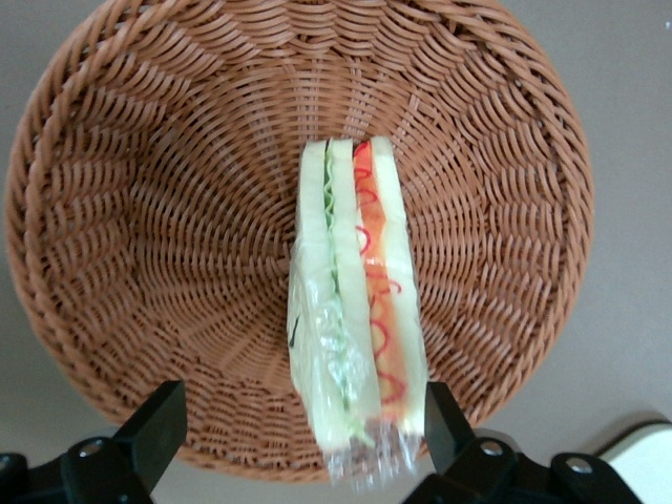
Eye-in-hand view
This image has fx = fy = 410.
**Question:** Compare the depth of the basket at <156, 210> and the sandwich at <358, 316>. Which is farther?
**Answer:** the basket

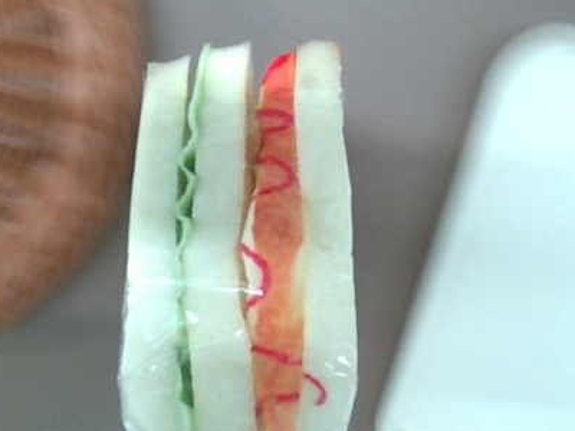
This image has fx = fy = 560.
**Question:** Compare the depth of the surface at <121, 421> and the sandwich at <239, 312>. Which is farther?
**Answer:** the surface at <121, 421>

